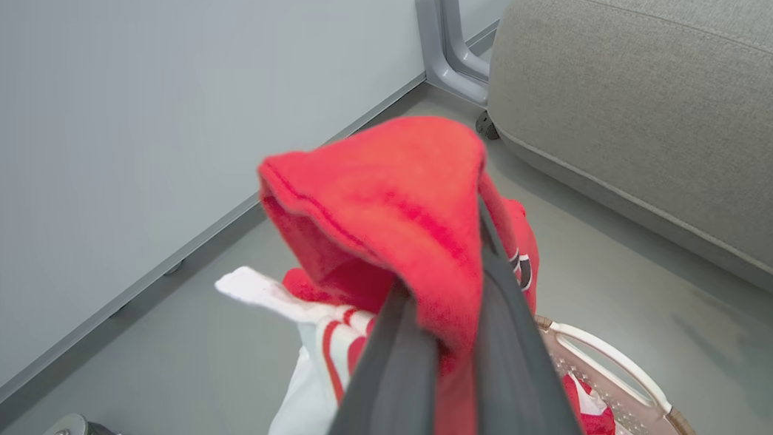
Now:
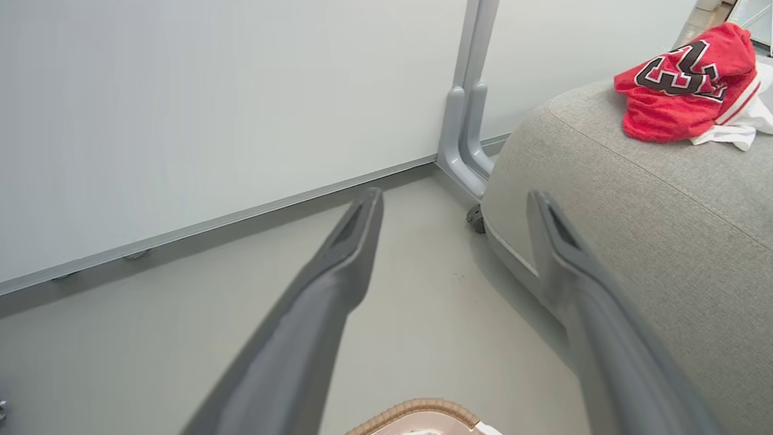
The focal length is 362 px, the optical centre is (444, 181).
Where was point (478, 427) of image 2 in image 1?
[552, 327]
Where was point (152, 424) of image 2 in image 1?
[256, 408]
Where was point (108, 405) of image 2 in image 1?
[210, 405]
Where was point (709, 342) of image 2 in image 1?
[762, 184]
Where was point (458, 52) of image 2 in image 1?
out of view
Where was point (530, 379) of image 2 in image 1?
[582, 263]
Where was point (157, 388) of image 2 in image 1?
[247, 376]
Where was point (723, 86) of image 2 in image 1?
out of view
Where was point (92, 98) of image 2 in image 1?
[50, 138]
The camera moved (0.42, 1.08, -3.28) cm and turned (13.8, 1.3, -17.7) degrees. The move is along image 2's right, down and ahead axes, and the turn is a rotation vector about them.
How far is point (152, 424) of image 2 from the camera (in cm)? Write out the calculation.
In image 1: (256, 408)
Lens distortion: too large to triangulate
Depth by eye ≈ 39.6 cm
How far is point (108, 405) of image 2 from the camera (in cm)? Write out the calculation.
In image 1: (210, 405)
Lens distortion: too large to triangulate
Depth by eye ≈ 39.9 cm
